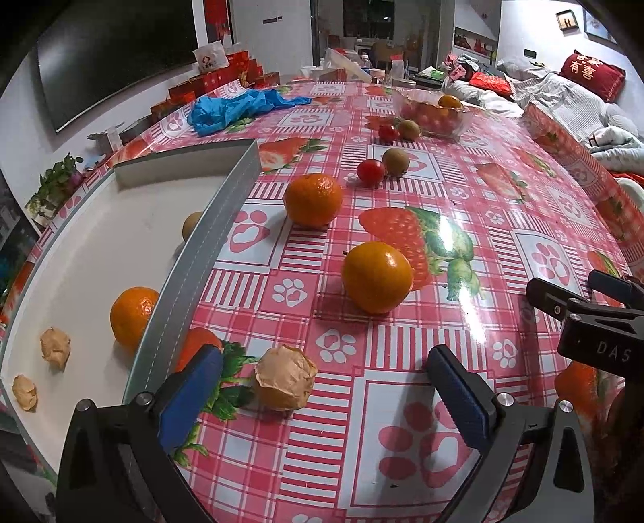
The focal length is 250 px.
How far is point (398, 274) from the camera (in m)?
0.109
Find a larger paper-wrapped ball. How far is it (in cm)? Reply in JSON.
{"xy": [285, 377], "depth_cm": 8.9}
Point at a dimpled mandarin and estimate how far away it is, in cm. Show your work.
Pixel: (313, 199)
Edges: (283, 201), (342, 201)
Span in pixels = 342 - 283 = 59 px
Physical span ≈ 3.7 cm
Distance = focal length * physical span / span in pixels = 250 * 3.7 / 59 = 15.7 cm
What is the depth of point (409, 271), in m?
0.113
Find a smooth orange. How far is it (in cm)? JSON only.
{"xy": [376, 276], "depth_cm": 10.9}
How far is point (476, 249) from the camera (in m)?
0.153
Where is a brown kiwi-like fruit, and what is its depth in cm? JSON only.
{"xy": [395, 162], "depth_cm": 19.4}
